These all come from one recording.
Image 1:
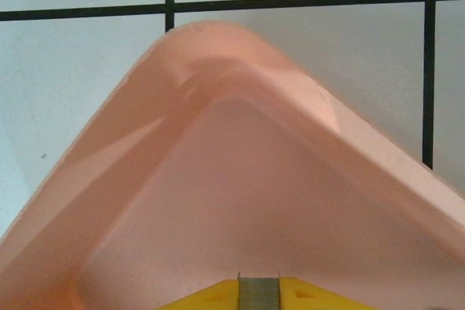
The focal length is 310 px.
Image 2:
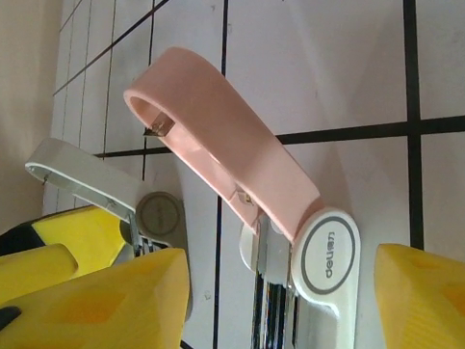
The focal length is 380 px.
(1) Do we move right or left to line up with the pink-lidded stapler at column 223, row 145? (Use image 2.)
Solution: left
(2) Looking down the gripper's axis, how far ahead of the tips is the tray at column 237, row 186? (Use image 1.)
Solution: ~4.1 cm
